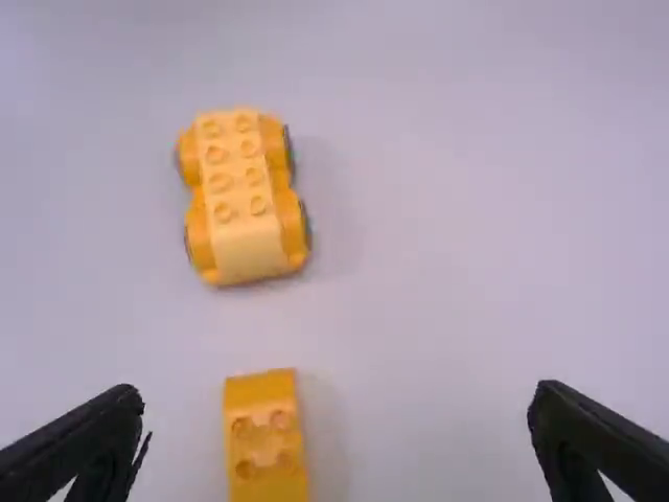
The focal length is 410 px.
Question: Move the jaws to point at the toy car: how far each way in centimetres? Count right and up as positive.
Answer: (-4.6, 1.4)

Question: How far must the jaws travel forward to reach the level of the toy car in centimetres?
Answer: 12.1

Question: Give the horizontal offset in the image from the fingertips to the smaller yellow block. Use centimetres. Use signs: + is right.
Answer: -2.9

